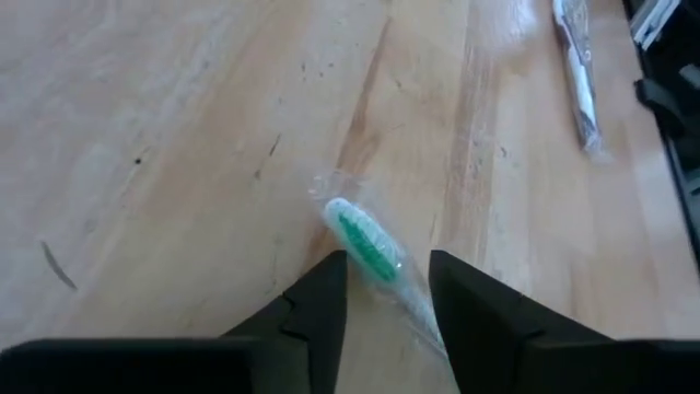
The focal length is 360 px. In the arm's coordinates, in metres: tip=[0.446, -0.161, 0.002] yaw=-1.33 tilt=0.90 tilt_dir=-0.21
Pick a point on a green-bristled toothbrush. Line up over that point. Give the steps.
Green-bristled toothbrush: at (377, 253)
Spot straight below the gripper: (385, 262)
Offset right in the image ≈ -0.007 m
Offset up in the image ≈ 0.001 m
Image right, in the arm's axes = (cos(yaw), sin(yaw)) = (cos(-1.33), sin(-1.33)) = (0.238, -0.971)
Image up, in the arm's axes = (-sin(yaw), cos(yaw)) = (0.971, 0.238)
Move = offset right · image right + offset up · image up = -0.007 · (0.238, -0.971) + 0.001 · (0.971, 0.238) = (-0.001, 0.007) m
Target = tip + move = (0.446, -0.161) + (-0.001, 0.007) = (0.445, -0.154) m
Distance to move = √((-0.001)² + 0.007²) = 0.007 m
Lined up before moving (within 0.02 m)? 0.007 < 0.02, so yes
